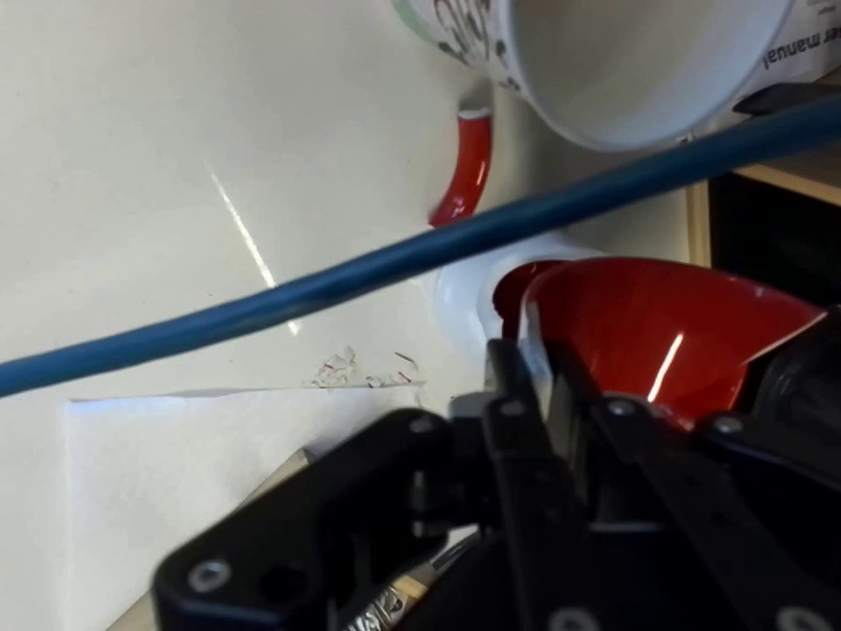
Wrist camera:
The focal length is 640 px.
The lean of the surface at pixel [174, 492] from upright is 90°.
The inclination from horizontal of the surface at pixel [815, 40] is 6°.
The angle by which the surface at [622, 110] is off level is 82°.
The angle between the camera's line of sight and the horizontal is 52°.
